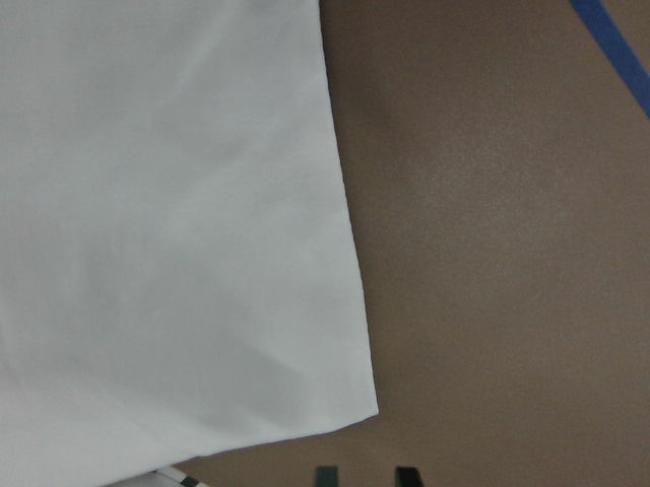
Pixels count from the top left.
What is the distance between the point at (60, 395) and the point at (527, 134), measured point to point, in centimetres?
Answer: 22.2 centimetres
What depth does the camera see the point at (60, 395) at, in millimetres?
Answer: 192 millimetres
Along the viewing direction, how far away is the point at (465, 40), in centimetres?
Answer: 18.2 centimetres
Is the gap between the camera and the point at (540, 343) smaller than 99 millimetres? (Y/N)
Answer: N
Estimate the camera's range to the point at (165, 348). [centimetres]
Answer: 19.7 centimetres
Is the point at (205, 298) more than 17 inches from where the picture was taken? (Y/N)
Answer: N
